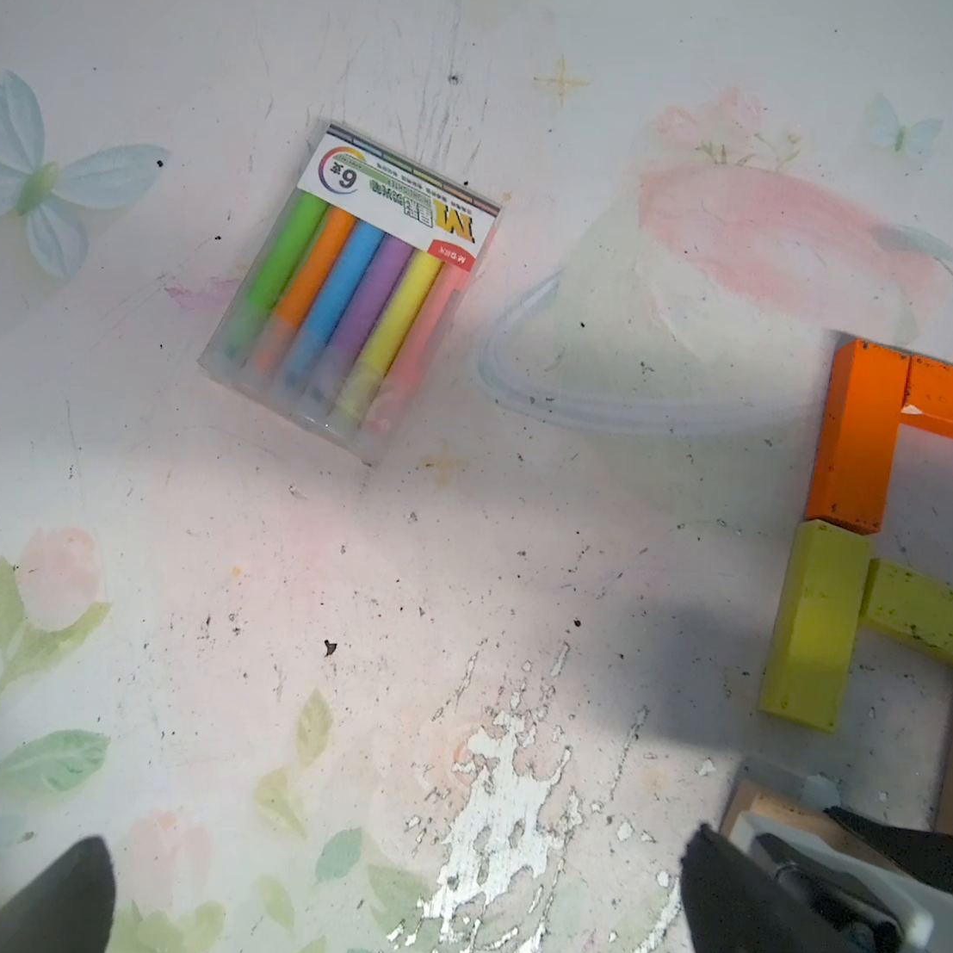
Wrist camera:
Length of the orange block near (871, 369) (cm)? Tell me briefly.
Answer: Somewhere around 9.2 centimeters.
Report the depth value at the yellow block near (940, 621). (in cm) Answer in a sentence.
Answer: It's 27.5 centimeters away.
